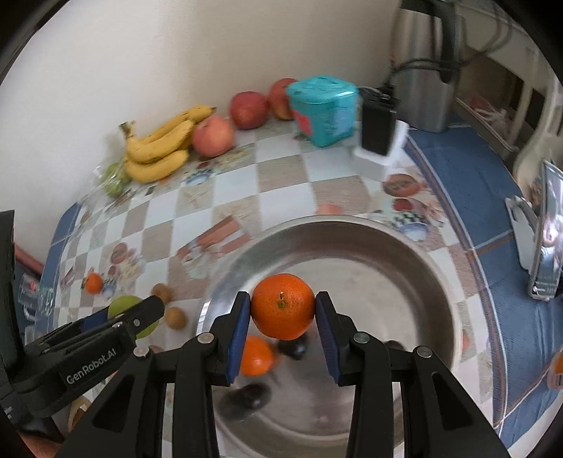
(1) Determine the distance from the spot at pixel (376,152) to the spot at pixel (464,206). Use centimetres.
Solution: 13.7 cm
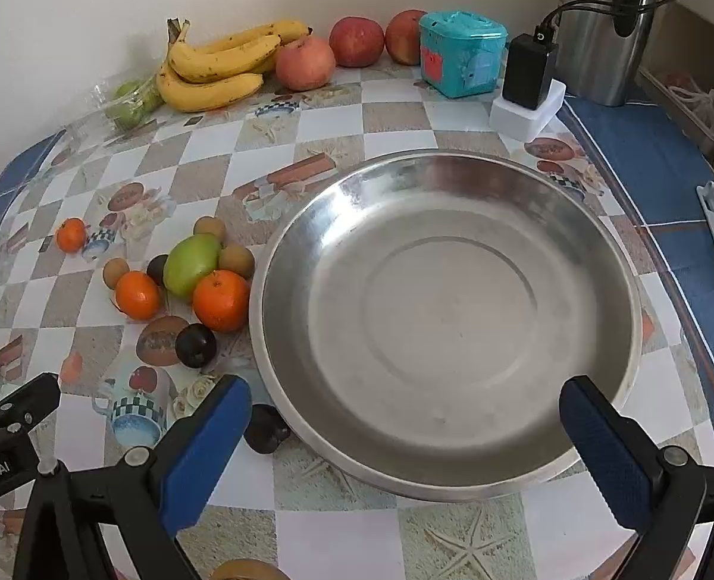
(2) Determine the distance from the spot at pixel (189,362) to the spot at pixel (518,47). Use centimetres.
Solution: 35.7 cm
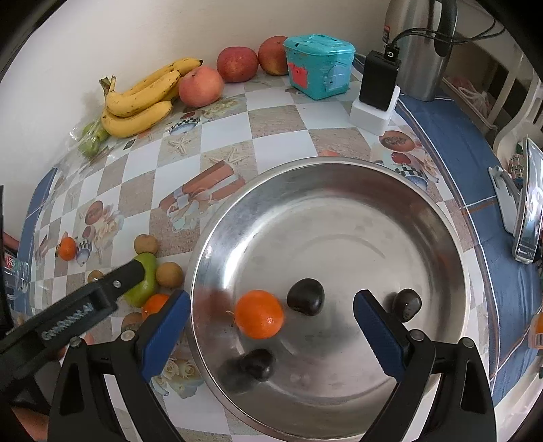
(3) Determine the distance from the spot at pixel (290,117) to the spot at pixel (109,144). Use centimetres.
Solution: 36.0 cm
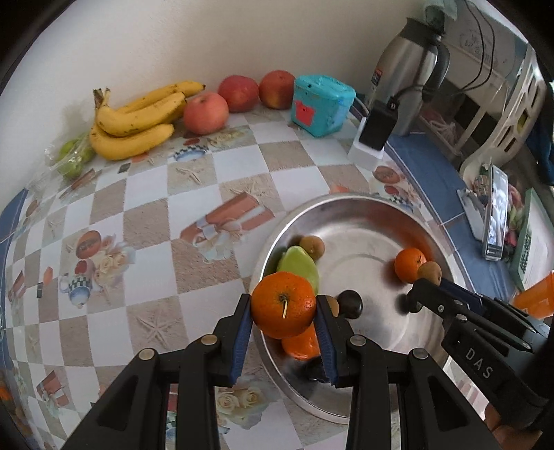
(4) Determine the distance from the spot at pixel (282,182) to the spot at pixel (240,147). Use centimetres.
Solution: 8.9 cm
